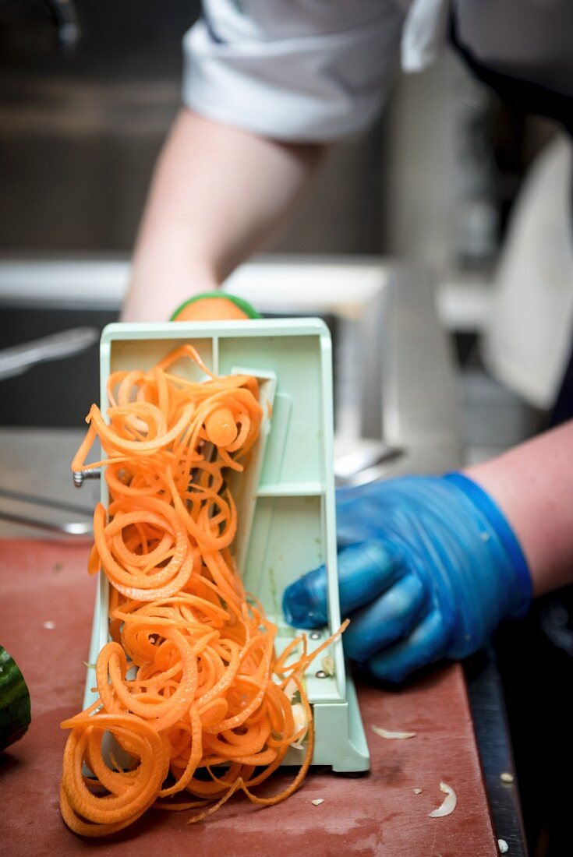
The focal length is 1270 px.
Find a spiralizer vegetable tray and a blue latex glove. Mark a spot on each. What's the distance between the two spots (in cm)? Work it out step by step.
Spiralizer vegetable tray: pixel (270, 489), depth ≈ 70.7 cm
Blue latex glove: pixel (417, 573), depth ≈ 74.0 cm
Offset across the image ≈ 9.9 cm
Depth offset = 74.0 - 70.7 = 3.3 cm
Straight-line distance = sqrt(offset across the image^2 + depth offset^2) = sqrt(9.9^2 + 3.3^2) = 10.4 cm
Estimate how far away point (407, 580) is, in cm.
72.7
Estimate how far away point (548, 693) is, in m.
1.085
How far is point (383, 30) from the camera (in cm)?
106.3
